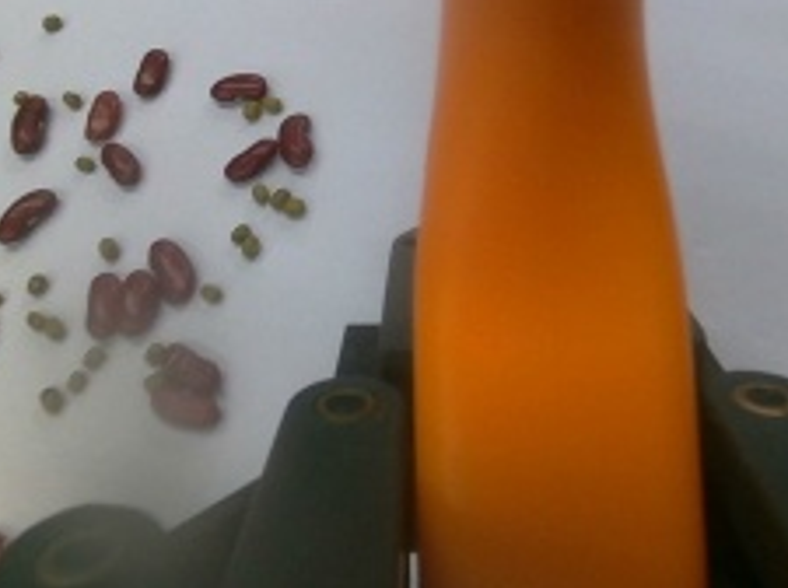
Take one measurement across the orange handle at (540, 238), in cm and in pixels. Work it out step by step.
Actual size ≈ 2.7 cm
Edge pixels: (422, 238), (674, 238)
Size in the image = 674 - 422 = 252 px
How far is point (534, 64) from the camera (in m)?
0.088
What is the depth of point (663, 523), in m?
0.069
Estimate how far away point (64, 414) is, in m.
0.169
